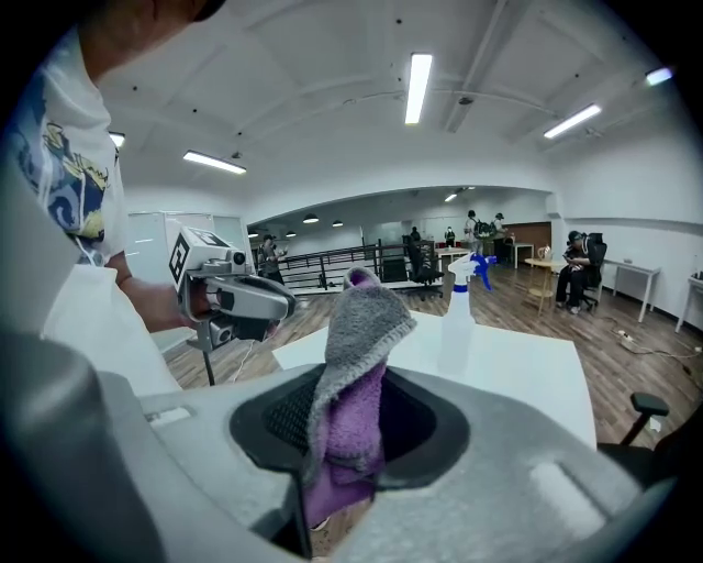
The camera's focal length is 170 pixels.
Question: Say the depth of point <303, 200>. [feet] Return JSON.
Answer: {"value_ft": 11}

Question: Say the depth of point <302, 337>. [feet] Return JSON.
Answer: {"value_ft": 7}

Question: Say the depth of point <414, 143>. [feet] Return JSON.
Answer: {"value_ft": 9}

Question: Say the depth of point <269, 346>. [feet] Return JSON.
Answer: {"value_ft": 6}

